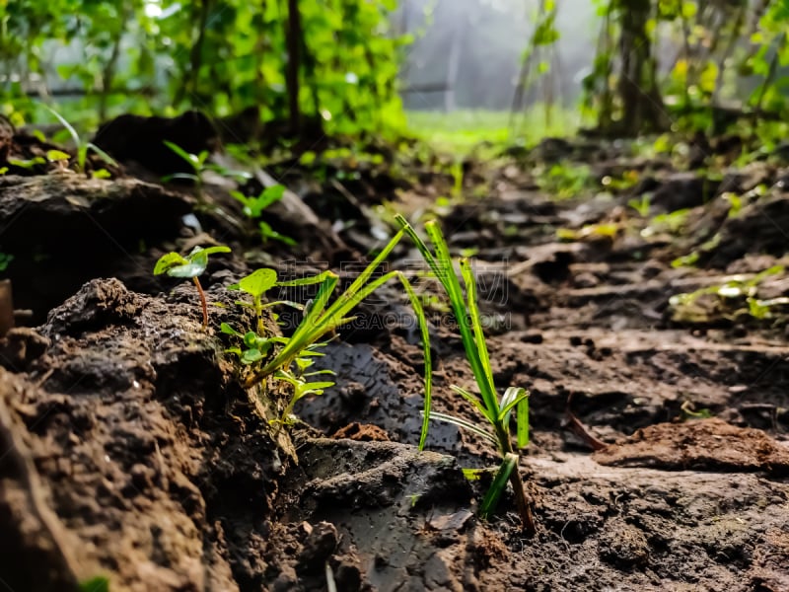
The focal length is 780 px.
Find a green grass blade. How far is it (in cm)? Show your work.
Position in the image: (456, 303)
Edge pixels: (398, 214), (495, 415)
Apparent span = sqrt((495 - 398)^2 + (415 - 214)^2) = 223 px
Real span ≈ 8.7 cm
Depth = focal length * real span / apparent span = 780 * 8.7 / 223 = 30.4 cm
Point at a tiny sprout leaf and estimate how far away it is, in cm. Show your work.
Position in the image: (498, 485)
Edge pixels: (482, 517), (514, 454)
Apparent span = sqrt((514 - 482)^2 + (517 - 454)^2) = 71 px
Real span ≈ 2.6 cm
Depth = focal length * real span / apparent span = 780 * 2.6 / 71 = 28.6 cm
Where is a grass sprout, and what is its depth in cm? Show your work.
Position in the image: (481, 374)
Edge pixels: (431, 223), (526, 531)
Apparent span = sqrt((526 - 431)^2 + (531 - 223)^2) = 322 px
Real span ≈ 12.5 cm
Depth = focal length * real span / apparent span = 780 * 12.5 / 322 = 30.3 cm
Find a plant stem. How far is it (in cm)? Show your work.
Position in the image: (517, 485)
Edge pixels: (499, 424), (532, 536)
Apparent span = sqrt((532 - 499)^2 + (536 - 424)^2) = 117 px
Real span ≈ 4.4 cm
Depth = focal length * real span / apparent span = 780 * 4.4 / 117 = 29.3 cm
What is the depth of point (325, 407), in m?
0.372
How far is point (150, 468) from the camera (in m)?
0.246
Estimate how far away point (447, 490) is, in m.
0.294
